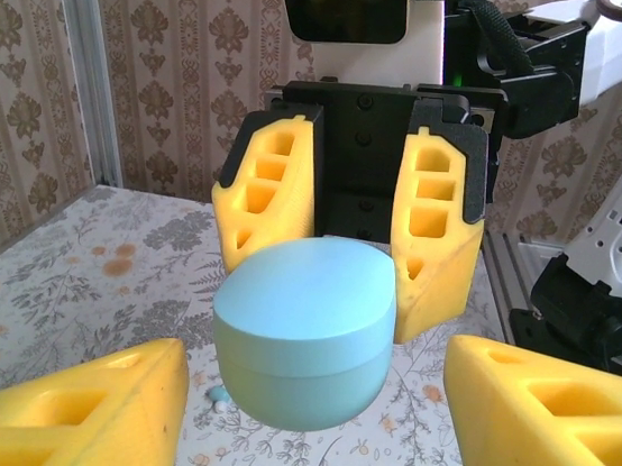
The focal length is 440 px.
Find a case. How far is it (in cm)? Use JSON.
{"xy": [307, 331], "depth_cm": 7.8}
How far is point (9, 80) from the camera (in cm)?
63.8
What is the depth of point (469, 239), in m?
0.116
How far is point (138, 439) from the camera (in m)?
0.067
